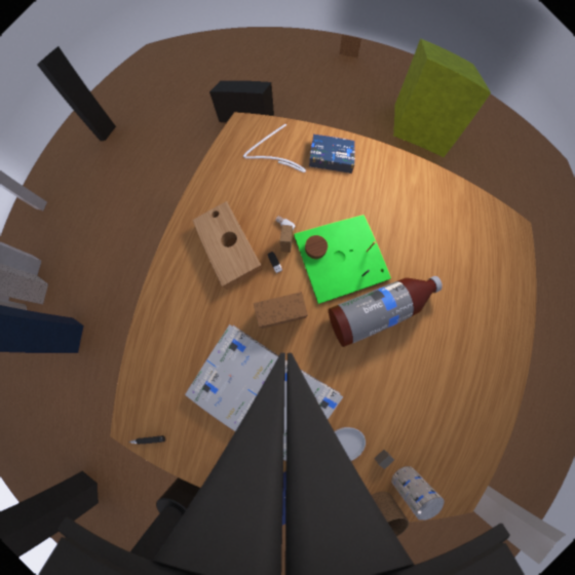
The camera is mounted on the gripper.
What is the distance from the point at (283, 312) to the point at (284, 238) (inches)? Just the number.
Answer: 4.8
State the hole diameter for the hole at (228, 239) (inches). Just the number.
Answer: 1.2
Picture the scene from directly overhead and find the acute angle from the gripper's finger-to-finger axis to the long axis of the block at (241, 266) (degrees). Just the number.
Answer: 60
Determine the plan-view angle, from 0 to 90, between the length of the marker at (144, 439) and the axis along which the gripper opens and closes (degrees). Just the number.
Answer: 20
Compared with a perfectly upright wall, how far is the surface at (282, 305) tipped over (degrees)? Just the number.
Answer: 90
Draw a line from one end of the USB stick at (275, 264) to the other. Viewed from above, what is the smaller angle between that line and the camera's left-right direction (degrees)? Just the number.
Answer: 65
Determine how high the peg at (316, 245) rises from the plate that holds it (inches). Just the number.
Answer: 0.6
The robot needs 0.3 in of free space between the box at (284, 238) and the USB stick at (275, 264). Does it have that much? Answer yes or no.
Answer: Yes.
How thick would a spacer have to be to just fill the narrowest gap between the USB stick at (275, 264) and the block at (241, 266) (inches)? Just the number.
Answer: 0.7
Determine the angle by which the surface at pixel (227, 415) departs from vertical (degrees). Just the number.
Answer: 90
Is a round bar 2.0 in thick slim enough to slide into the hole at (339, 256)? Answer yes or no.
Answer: No.
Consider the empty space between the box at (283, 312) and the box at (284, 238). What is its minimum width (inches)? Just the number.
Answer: 3.4
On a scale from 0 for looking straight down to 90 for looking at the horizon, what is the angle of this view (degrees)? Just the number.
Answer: 11
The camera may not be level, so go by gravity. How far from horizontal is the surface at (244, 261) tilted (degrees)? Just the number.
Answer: 0
